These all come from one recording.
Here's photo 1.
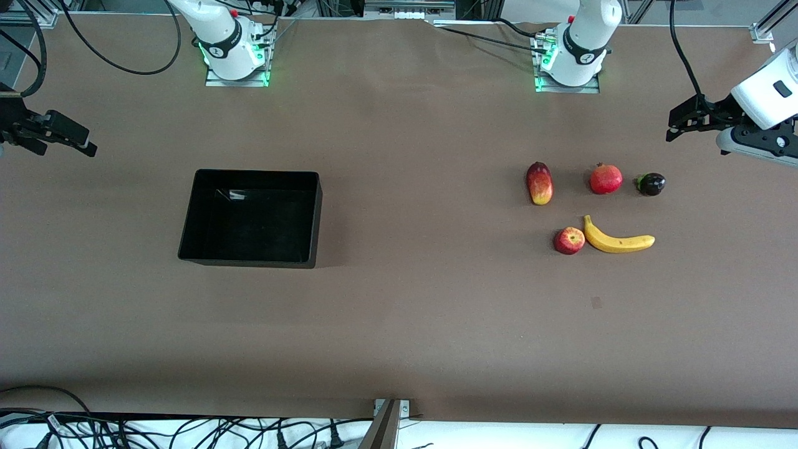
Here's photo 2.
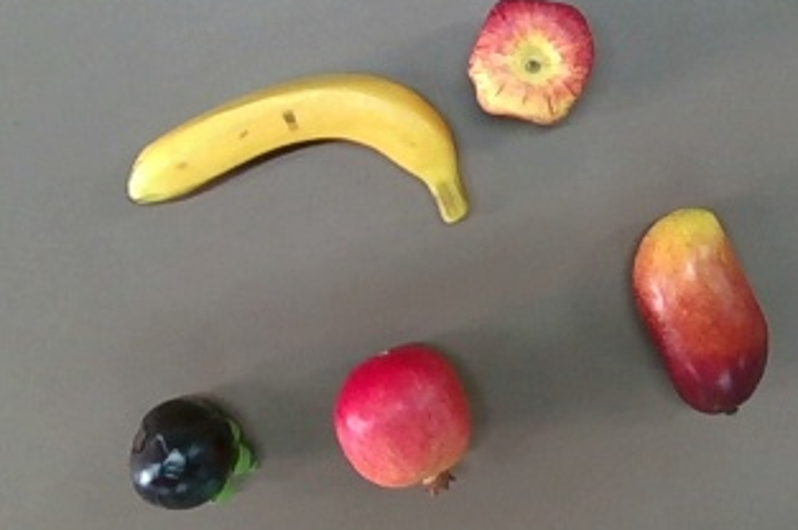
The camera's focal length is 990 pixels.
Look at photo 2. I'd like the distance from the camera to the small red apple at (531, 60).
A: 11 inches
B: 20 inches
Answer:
B
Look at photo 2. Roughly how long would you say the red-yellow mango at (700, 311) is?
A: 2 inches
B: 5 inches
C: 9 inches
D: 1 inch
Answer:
B
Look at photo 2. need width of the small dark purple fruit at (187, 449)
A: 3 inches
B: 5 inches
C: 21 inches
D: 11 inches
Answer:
A
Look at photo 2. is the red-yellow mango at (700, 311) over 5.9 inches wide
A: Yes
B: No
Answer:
B
